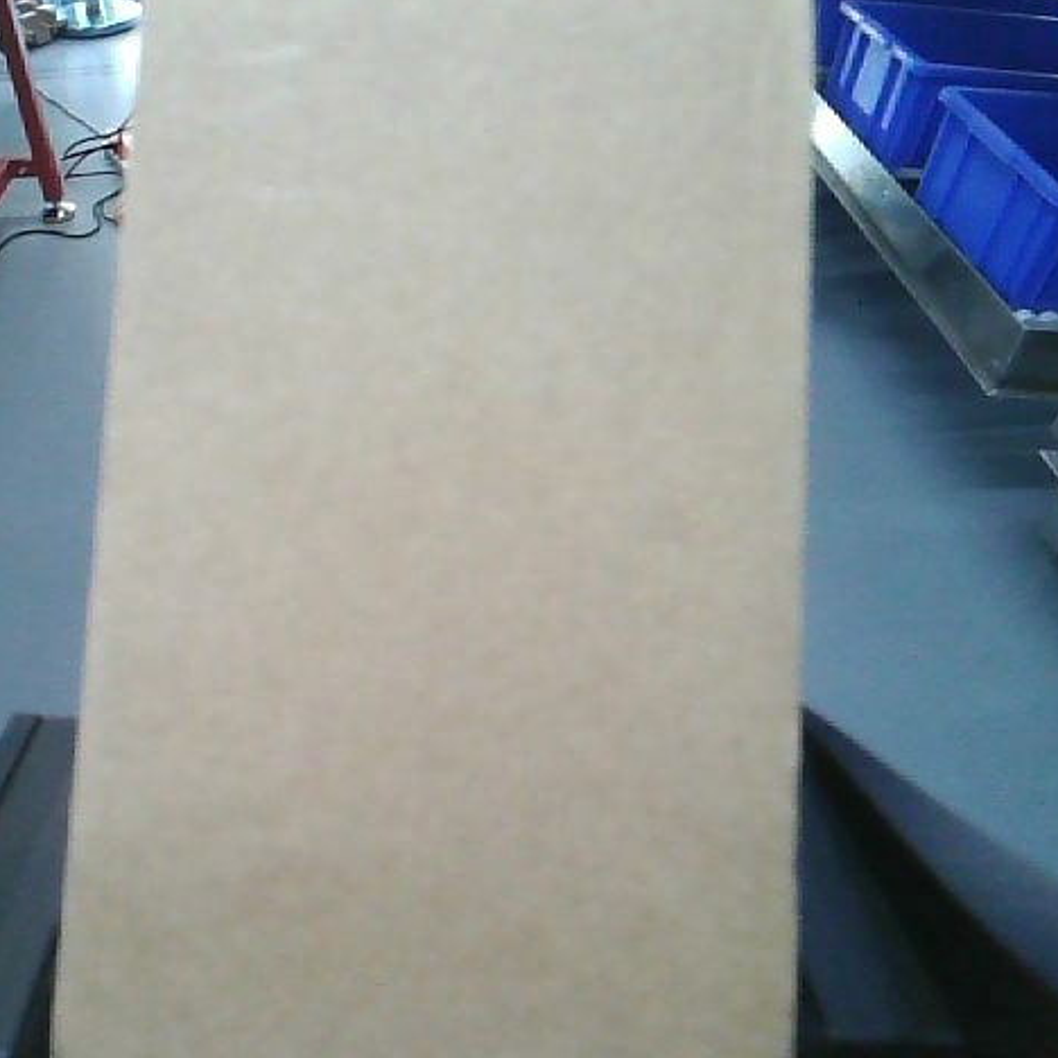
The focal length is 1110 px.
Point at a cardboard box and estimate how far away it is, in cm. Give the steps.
Pixel: (439, 541)
Endpoints: (99, 508), (804, 522)
Span in the image = √((804 - 99)² + (522 - 508)²) = 705 px
Real span ≈ 5.0 cm
Depth = focal length · real span / span in the image = 1110 · 5.0 / 705 = 7.9 cm
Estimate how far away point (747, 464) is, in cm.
8.0
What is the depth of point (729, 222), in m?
0.08
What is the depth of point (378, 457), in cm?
8.0
